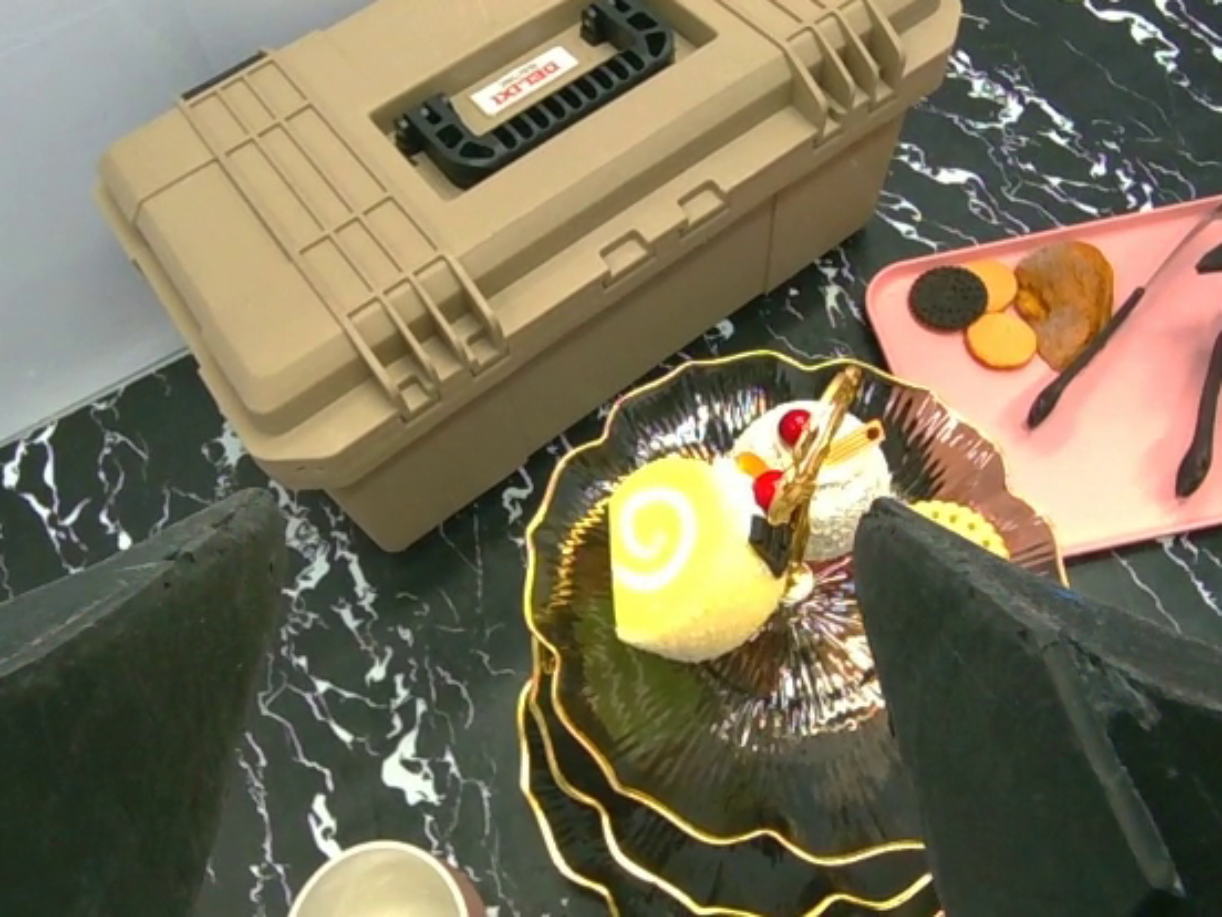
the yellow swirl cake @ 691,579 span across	1.8 in
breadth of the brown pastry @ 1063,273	2.4 in
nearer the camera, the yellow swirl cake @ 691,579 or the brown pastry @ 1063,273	the yellow swirl cake
